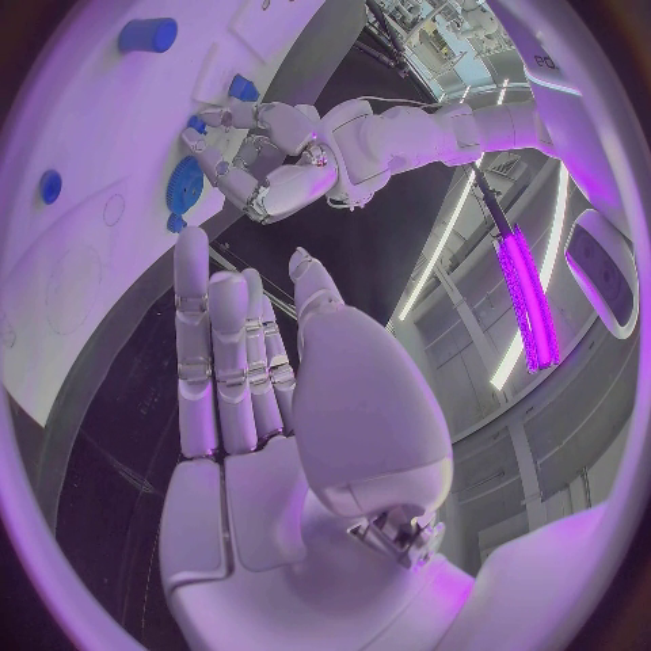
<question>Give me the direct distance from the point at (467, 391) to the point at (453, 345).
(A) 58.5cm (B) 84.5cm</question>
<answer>(A)</answer>
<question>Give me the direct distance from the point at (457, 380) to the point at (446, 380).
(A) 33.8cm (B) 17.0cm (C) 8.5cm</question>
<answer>(B)</answer>
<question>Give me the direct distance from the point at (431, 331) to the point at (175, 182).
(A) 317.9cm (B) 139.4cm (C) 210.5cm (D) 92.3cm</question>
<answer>(A)</answer>
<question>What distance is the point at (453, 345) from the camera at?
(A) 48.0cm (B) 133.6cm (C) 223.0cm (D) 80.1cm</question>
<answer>(C)</answer>
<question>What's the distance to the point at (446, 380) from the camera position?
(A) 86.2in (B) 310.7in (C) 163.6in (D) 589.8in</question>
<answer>(A)</answer>
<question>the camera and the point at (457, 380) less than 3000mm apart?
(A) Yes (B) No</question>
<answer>(A)</answer>
